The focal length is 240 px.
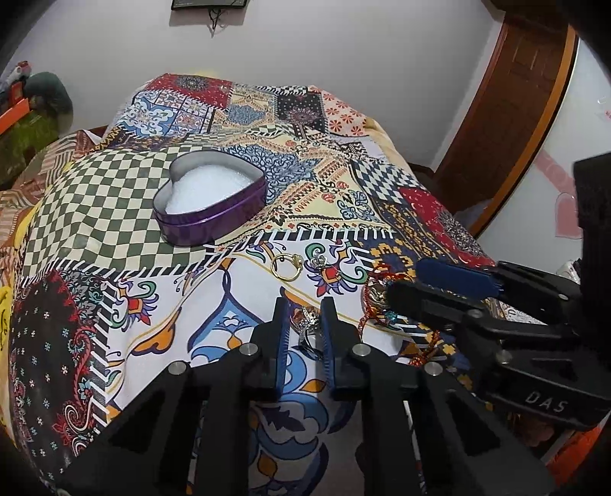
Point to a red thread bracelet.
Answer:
(376, 293)

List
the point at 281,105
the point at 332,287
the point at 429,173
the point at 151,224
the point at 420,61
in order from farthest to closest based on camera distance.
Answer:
the point at 429,173
the point at 420,61
the point at 281,105
the point at 151,224
the point at 332,287

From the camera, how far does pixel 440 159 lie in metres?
1.900

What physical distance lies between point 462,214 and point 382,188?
1.498 m

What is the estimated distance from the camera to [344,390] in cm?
6.5

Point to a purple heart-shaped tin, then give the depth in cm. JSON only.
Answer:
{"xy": [214, 213], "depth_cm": 16.8}

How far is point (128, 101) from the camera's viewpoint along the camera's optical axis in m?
0.353

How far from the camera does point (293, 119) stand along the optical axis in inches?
23.57

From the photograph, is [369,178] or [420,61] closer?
[369,178]

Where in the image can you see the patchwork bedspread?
(95, 198)

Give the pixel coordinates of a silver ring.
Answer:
[308, 320]

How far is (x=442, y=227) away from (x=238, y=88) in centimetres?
64.8

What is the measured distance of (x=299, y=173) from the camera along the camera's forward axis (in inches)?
10.22

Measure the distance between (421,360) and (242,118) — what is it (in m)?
0.607

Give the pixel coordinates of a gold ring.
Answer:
(286, 267)

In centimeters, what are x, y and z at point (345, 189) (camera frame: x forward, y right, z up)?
(24.6, 4.3, 6.1)

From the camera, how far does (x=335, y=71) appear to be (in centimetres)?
116.2

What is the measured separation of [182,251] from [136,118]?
381 mm

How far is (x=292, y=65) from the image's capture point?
108.1cm

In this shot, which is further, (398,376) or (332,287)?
(332,287)

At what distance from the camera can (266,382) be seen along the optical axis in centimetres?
6.6

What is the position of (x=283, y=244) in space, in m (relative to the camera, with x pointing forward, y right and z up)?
(0.164, -0.016, 0.001)
